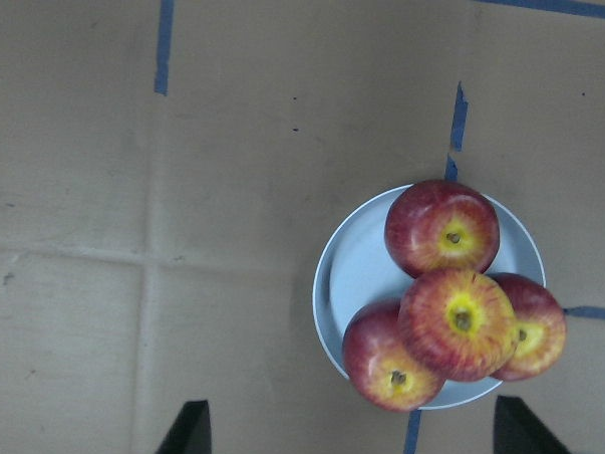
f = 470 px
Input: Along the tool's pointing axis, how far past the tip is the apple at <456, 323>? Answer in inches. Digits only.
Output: 4.6
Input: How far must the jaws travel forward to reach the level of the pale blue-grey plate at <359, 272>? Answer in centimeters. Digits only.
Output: 21.9
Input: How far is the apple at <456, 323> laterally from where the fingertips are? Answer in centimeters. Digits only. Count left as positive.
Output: -7.0
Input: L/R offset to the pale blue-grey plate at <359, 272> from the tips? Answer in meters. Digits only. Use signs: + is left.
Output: -0.022
